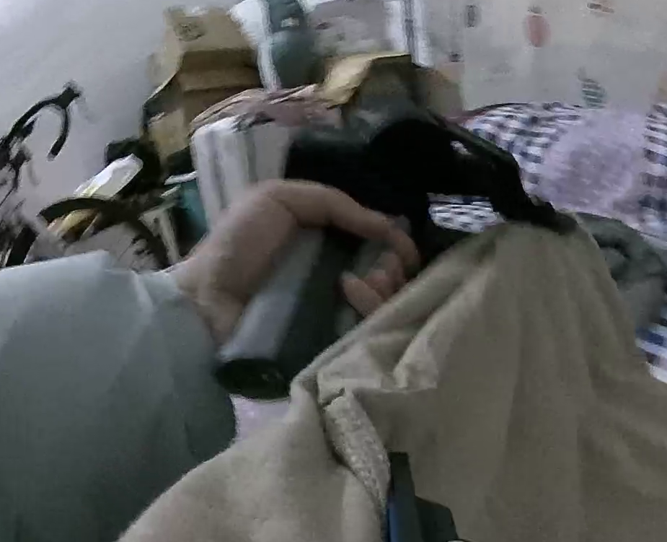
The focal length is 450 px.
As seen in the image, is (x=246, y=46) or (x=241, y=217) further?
(x=246, y=46)

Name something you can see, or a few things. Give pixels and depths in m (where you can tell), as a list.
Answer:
- bicycle (14,198): 1.139 m
- beige garment (526,371)

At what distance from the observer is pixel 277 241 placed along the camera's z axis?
185 millimetres

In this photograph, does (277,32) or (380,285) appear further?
(277,32)

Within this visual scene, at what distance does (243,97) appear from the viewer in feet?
4.202

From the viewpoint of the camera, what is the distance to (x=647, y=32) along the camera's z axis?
92.1 cm

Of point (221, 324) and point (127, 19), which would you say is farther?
point (127, 19)

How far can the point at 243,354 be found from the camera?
147mm

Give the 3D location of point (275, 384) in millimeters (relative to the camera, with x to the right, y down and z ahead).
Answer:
(-20, 38, 146)

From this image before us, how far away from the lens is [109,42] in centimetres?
152.2

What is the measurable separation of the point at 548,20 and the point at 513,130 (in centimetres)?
61.3

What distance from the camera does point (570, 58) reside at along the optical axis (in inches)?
44.86

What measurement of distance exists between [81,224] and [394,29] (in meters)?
1.322

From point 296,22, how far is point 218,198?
0.734 metres

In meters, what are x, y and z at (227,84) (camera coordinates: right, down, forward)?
(-0.395, -0.696, 1.508)

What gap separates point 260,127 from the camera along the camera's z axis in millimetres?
1212

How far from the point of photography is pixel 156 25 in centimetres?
163.4

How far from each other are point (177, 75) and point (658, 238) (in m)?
1.495
